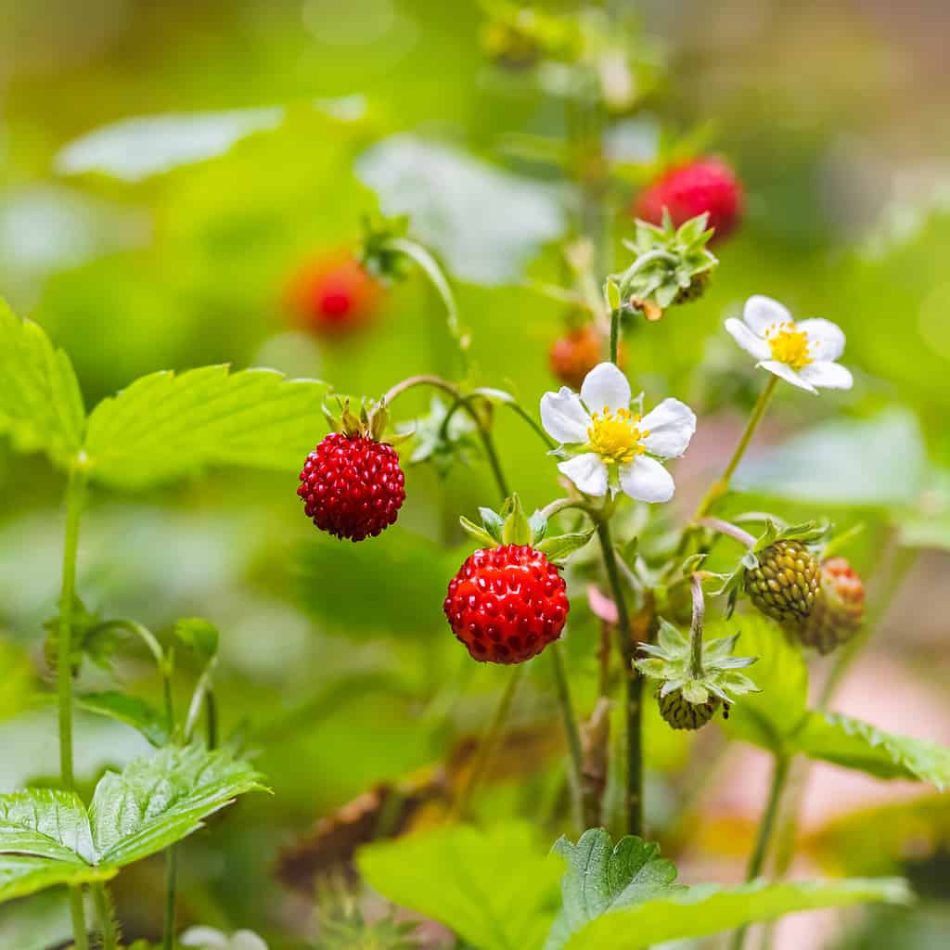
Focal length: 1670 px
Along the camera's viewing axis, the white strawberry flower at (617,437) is 18 cm out.
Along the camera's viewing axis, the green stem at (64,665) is 19 cm out.
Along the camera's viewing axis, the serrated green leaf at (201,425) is 20 cm out.
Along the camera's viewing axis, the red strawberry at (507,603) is 17 cm out.
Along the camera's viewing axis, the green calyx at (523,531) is 17 cm out.
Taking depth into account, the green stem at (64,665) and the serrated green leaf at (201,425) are 3 cm apart.
